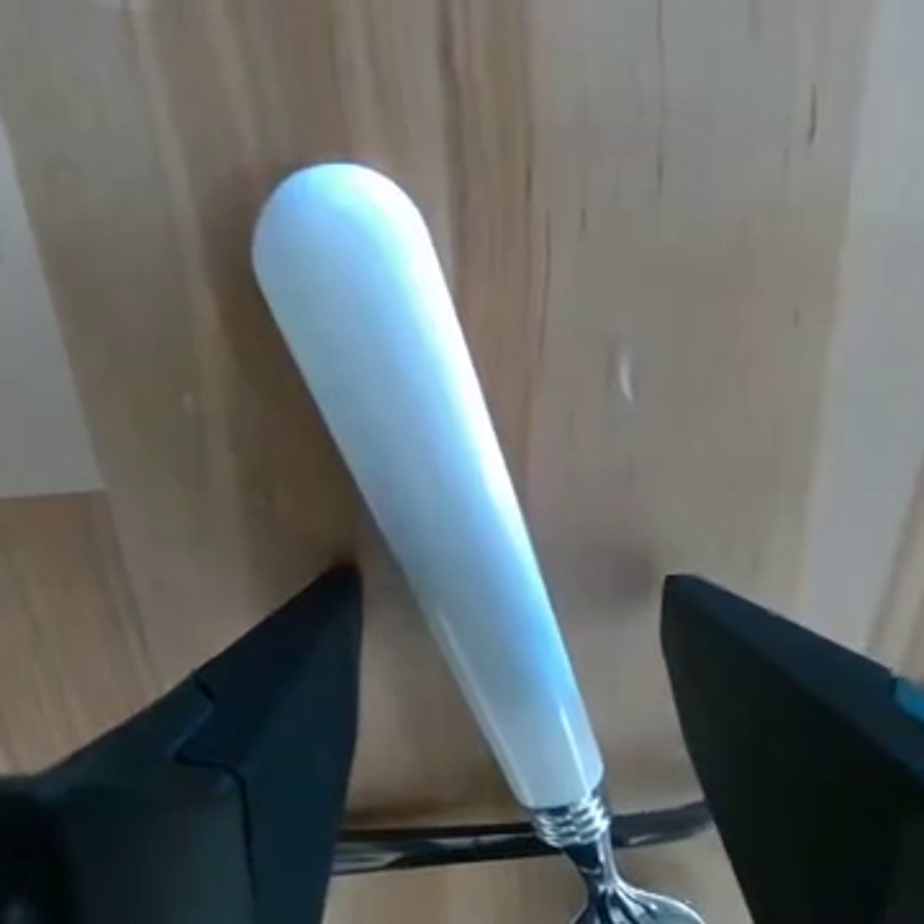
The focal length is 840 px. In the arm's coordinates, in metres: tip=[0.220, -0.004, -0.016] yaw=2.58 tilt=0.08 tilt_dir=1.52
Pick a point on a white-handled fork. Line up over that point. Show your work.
White-handled fork: pixel (417, 488)
Spot straight below the gripper: (534, 606)
Error right in the image ≈ -0.015 m
Error up in the image ≈ 0.024 m
Image right, in the arm's axes = (cos(yaw), sin(yaw)) = (cos(2.58), sin(2.58)) = (-0.846, 0.533)
Image up, in the arm's axes = (-sin(yaw), cos(yaw)) = (-0.533, -0.846)
Move = error right · image right + error up · image up = -0.015 · (-0.846, 0.533) + 0.024 · (-0.533, -0.846) = (0.000, -0.028) m
Target = tip + move = (0.220, -0.004) + (0.000, -0.028) = (0.220, -0.032) m
Length of the move = √(0.000² + (-0.028)²) = 0.028 m
Lined up before the move (within 0.02 m)? 0.028 ≥ 0.02, so no
